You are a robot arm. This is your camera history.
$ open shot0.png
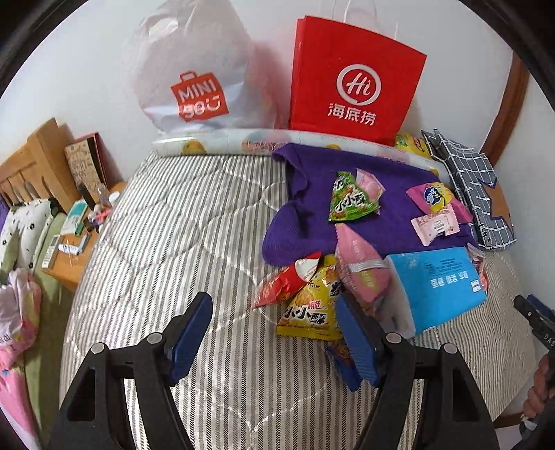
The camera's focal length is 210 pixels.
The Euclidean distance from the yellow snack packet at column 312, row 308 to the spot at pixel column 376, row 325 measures 4.1 inches.
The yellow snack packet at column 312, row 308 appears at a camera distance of 7.2 inches.
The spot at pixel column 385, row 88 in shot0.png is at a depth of 10.9 inches.
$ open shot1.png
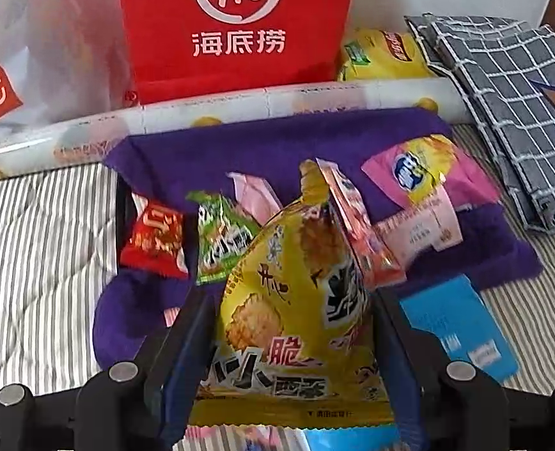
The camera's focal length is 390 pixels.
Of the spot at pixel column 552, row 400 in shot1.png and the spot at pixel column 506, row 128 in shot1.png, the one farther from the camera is the spot at pixel column 506, row 128 in shot1.png.
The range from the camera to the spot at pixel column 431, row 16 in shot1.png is 15.8 inches.
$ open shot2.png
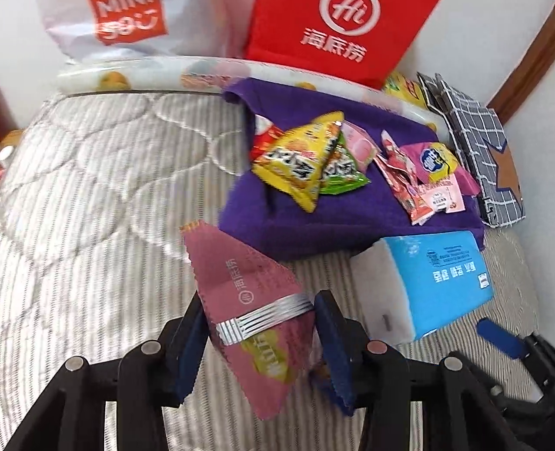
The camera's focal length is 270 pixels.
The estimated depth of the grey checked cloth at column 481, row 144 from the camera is 16.8 inches.
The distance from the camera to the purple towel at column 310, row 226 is 8.1 inches.
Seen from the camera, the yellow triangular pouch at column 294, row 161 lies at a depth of 8.4 inches.
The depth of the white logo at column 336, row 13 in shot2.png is 10.6 inches.
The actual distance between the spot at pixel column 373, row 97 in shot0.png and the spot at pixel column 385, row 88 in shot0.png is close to 1.2 inches.
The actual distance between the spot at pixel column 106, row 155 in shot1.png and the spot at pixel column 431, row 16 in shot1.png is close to 15.7 inches.
